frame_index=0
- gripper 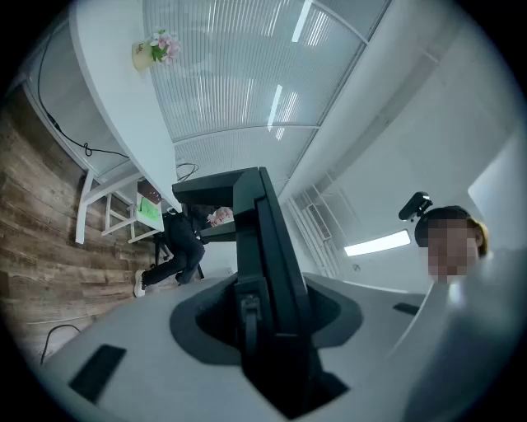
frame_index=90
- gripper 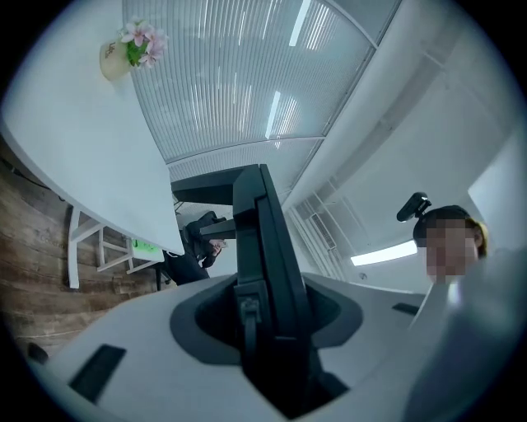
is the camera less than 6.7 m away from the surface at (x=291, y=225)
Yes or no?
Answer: Yes
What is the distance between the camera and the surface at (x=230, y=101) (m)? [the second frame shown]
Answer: From the lens, the surface at (x=230, y=101) is about 0.56 m away.
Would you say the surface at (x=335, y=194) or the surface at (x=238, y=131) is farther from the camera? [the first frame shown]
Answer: When the surface at (x=335, y=194) and the surface at (x=238, y=131) are compared by camera distance, the farther is the surface at (x=335, y=194).
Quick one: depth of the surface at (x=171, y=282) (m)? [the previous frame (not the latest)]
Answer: From the lens, the surface at (x=171, y=282) is about 1.29 m away.
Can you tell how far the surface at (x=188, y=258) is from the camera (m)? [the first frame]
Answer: From the lens, the surface at (x=188, y=258) is about 0.98 m away.
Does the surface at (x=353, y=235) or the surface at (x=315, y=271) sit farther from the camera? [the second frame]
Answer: Measured from the camera, the farther of the surface at (x=353, y=235) and the surface at (x=315, y=271) is the surface at (x=315, y=271).
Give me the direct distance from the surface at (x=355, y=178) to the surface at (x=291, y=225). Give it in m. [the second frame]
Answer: The straight-line distance between the surface at (x=355, y=178) and the surface at (x=291, y=225) is 1.81 m.
